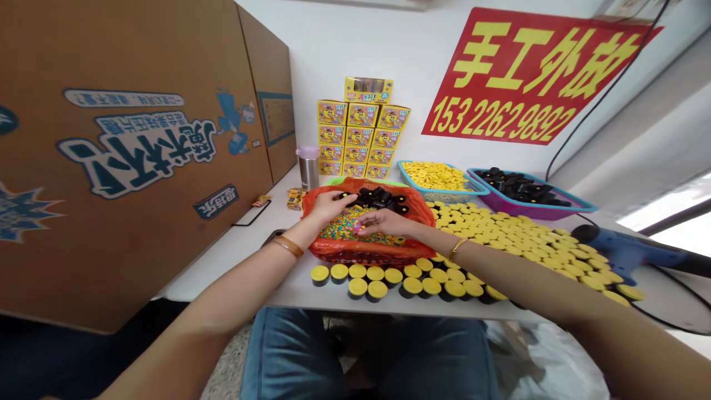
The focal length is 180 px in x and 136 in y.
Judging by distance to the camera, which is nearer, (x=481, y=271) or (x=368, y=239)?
(x=481, y=271)

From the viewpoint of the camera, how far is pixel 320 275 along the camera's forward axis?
30.5cm

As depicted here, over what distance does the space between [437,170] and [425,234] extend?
0.531 m

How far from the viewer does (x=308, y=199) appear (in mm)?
449

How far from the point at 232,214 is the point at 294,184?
0.293 metres

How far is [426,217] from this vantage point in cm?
41.9

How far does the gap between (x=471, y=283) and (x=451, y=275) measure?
3.3 centimetres

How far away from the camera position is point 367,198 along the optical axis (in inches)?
21.70

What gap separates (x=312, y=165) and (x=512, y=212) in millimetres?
681

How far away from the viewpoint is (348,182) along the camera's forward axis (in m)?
0.578

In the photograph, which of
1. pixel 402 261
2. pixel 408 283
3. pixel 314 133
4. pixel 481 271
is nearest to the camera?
pixel 481 271

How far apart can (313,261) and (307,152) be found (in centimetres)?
42.2

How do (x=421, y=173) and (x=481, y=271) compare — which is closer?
(x=481, y=271)

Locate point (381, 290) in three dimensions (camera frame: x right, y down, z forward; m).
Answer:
(0.051, 0.197, 0.292)

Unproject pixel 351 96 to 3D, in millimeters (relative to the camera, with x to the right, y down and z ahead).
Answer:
(4, -483, 613)

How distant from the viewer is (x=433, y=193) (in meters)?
0.611

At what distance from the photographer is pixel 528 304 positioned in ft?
0.706

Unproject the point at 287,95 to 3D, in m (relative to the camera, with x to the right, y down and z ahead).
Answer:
(-0.248, -0.548, 0.691)

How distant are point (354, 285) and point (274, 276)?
131 mm

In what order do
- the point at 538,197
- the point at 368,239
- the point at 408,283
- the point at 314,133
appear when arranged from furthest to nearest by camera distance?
the point at 314,133 > the point at 538,197 > the point at 368,239 > the point at 408,283

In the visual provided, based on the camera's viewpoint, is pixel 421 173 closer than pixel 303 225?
No

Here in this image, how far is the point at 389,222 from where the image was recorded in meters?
0.347

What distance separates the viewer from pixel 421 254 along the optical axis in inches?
12.41
